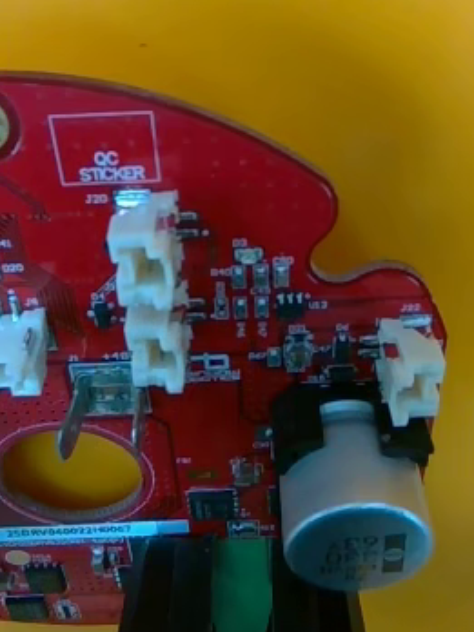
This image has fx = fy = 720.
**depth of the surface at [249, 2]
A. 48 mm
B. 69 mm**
B. 69 mm

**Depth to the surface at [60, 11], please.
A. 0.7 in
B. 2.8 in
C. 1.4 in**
B. 2.8 in

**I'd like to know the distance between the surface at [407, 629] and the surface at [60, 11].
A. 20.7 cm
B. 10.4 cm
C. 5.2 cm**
B. 10.4 cm

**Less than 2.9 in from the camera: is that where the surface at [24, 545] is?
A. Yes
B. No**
B. No

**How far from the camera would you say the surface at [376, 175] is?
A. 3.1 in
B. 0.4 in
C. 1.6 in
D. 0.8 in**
A. 3.1 in

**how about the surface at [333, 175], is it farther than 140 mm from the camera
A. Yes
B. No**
B. No

